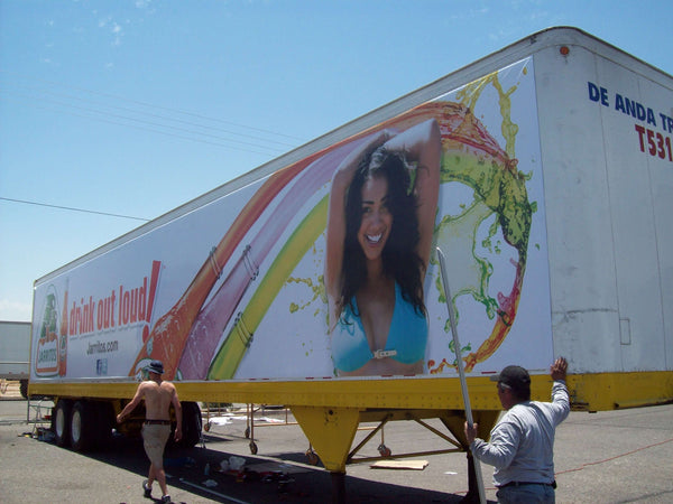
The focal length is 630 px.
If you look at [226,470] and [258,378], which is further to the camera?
[226,470]

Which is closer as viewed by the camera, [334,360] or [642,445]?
[334,360]

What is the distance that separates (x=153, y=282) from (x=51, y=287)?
19.4ft

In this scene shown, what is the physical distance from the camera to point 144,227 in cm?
1018

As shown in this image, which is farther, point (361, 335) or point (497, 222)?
point (361, 335)

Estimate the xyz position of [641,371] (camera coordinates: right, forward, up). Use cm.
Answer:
(209, 434, -82)

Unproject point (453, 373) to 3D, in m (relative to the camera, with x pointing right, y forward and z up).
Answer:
(0.89, 4.80, -0.92)

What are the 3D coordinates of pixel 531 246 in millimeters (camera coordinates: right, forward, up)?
(1366, 4434, 35)

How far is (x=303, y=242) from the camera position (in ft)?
21.4

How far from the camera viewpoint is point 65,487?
26.2 feet

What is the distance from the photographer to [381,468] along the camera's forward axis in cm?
925

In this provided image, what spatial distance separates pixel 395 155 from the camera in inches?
220

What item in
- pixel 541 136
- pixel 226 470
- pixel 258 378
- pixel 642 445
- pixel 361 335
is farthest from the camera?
pixel 642 445

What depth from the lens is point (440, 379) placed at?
16.1 feet

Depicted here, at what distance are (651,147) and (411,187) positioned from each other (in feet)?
6.20

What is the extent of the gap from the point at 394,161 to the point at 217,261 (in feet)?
10.8

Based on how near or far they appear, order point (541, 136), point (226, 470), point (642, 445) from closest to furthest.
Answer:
point (541, 136) → point (226, 470) → point (642, 445)

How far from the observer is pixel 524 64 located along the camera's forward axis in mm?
4629

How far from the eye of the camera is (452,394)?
15.7ft

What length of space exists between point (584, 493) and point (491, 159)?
178 inches

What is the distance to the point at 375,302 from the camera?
18.2 feet

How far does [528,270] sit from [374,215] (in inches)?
64.8

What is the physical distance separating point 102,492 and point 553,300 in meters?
6.15
